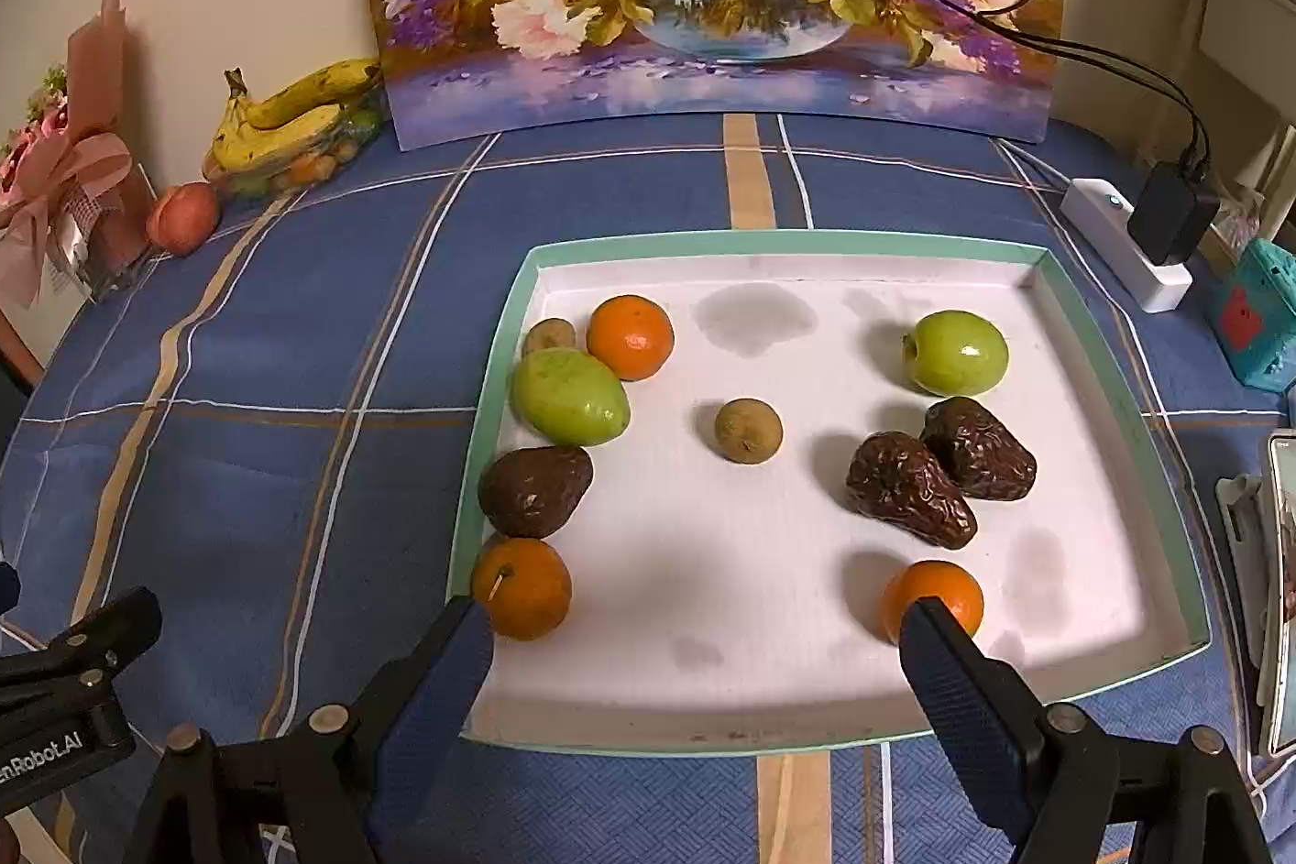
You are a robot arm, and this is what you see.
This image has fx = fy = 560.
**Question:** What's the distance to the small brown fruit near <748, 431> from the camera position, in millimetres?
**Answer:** Approximately 216 mm

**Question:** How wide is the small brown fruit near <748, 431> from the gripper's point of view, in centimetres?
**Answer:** Approximately 2.7 cm

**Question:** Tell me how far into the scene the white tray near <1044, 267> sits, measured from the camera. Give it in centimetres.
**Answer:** Approximately 26.4 cm

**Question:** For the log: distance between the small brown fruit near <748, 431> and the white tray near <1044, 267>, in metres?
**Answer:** Approximately 0.210 m

